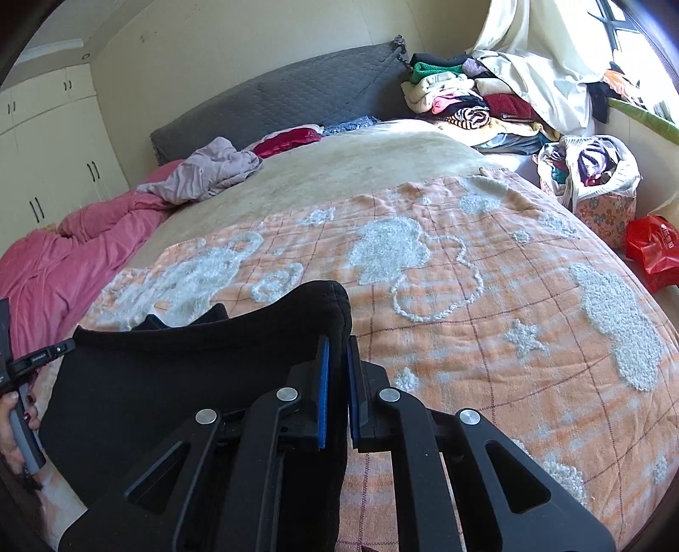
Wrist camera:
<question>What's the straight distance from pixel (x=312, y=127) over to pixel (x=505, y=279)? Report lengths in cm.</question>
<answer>about 155.3 centimetres</answer>
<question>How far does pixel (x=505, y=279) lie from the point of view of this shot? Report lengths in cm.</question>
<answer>about 20.2 centimetres</answer>
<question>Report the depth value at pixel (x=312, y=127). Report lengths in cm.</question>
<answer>about 140.6 centimetres</answer>
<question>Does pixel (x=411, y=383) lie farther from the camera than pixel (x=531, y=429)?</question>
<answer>yes</answer>
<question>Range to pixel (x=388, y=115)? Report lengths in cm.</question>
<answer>about 150.0 centimetres</answer>
